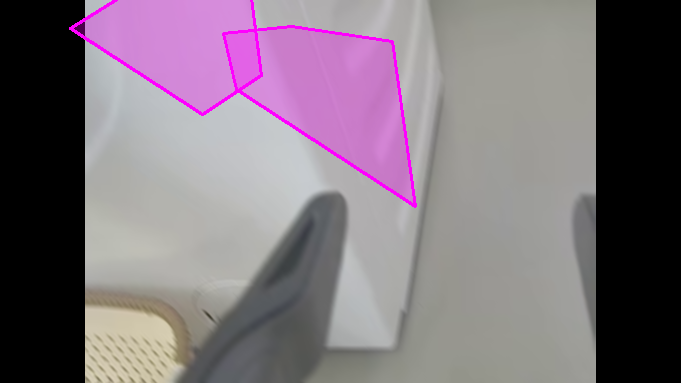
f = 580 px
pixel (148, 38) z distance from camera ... 13.1 inches
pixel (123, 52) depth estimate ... 13.6 inches
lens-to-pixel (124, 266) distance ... 20.0 inches
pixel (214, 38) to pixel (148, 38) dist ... 1.5 inches
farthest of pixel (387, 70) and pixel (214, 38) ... Pixel (387, 70)
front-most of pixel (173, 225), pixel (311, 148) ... Pixel (311, 148)
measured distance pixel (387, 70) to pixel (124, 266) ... 11.0 inches
